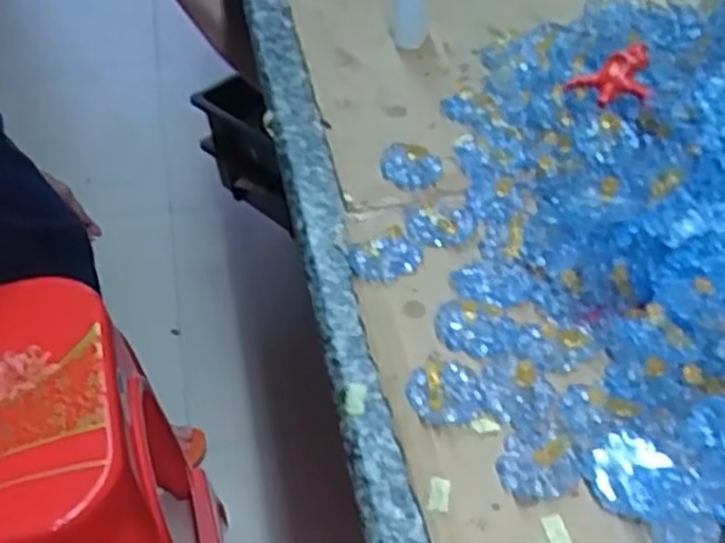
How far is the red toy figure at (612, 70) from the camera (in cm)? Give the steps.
Edges: (564, 90), (647, 49)
Physical size ≈ 5.0 cm
Size in pixels = √((647 - 564)² + (90 - 49)²) = 93 px
Focal length ≈ 840 px
Depth = focal length · physical size / size in pixels = 840 · 5.0 / 93 = 45.2 cm
